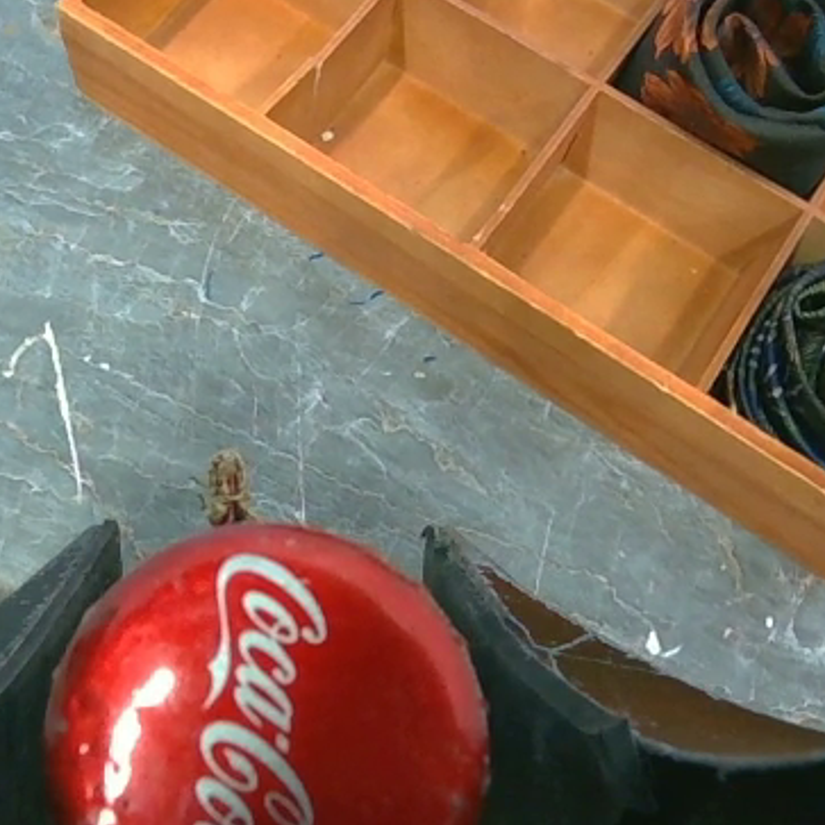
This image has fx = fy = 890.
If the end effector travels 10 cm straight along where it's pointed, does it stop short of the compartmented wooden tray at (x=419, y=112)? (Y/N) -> Y
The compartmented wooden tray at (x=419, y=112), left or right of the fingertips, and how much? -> right by 5.6 cm
